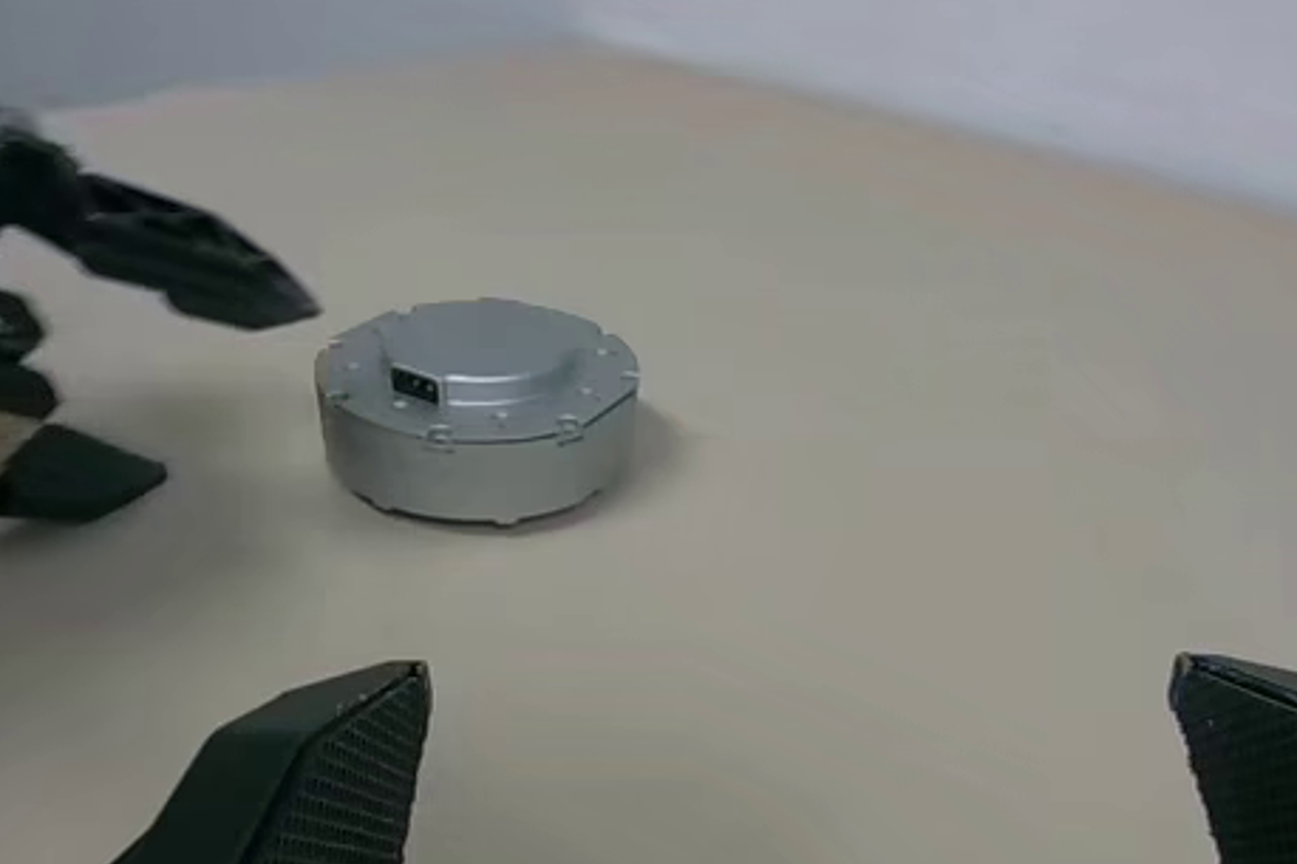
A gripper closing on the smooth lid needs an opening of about 8.6 centimeters.
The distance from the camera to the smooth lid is 31.8 centimeters.
